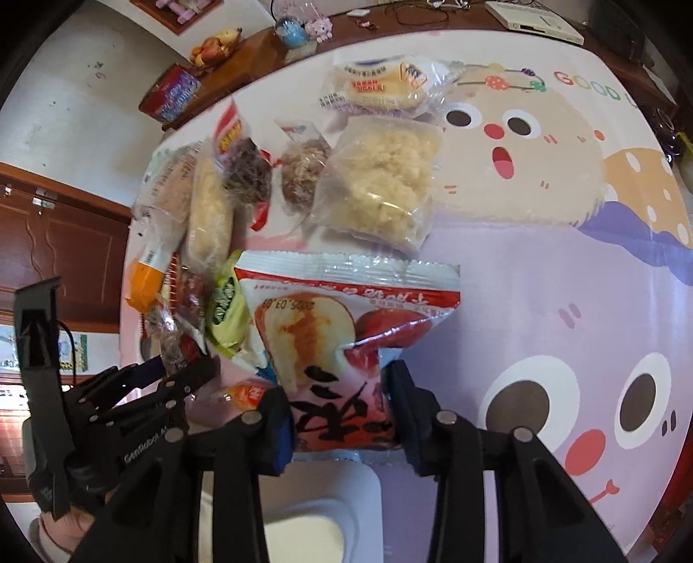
[request] how far away is the surface at (301, 522) from the camera in this shot
[reply] Approx. 7.5 cm.
[request] Please tell me the depth of the surface at (283, 458) as seen from the camera.
[reply] Approx. 7.1 cm.
[request] Please report the distance between the lens and the surface at (241, 502).
[reply] Approx. 4.4 cm.
[request] Tell me the distance from the camera to the surface at (490, 480).
[reply] Approx. 11.4 cm.
[request] When you look at this photo, can you tell me which of the two, the surface at (235, 132) or the surface at (430, 302), is positioned farther away from the camera that took it?
[reply] The surface at (235, 132).
[request] How far off is the surface at (490, 480) from the surface at (301, 522)?
[reply] Approx. 11.3 cm.
[request] If you measured straight from the surface at (235, 132) to the surface at (283, 458) with a ruler, what would you get?
[reply] Approx. 18.0 cm.
[request] How far is the surface at (350, 285) from me, looking through this camera?
[reply] Approx. 9.3 cm.
